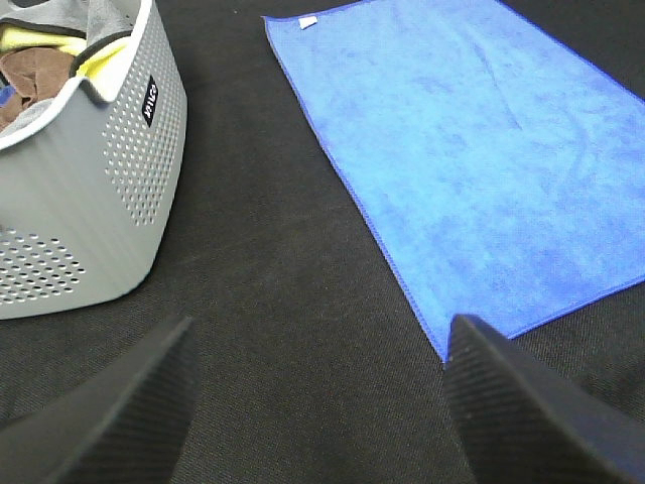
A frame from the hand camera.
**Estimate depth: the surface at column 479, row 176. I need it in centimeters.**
The camera sees the surface at column 479, row 176 at a depth of 50.0 centimeters.

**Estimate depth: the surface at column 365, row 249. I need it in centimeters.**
The camera sees the surface at column 365, row 249 at a depth of 45.7 centimeters.

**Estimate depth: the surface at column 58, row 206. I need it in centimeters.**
The camera sees the surface at column 58, row 206 at a depth of 35.6 centimeters.

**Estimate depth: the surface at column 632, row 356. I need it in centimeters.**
The camera sees the surface at column 632, row 356 at a depth of 36.4 centimeters.

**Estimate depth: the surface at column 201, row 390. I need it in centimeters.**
The camera sees the surface at column 201, row 390 at a depth of 38.6 centimeters.

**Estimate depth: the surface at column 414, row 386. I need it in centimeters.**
The camera sees the surface at column 414, row 386 at a depth of 36.8 centimeters.

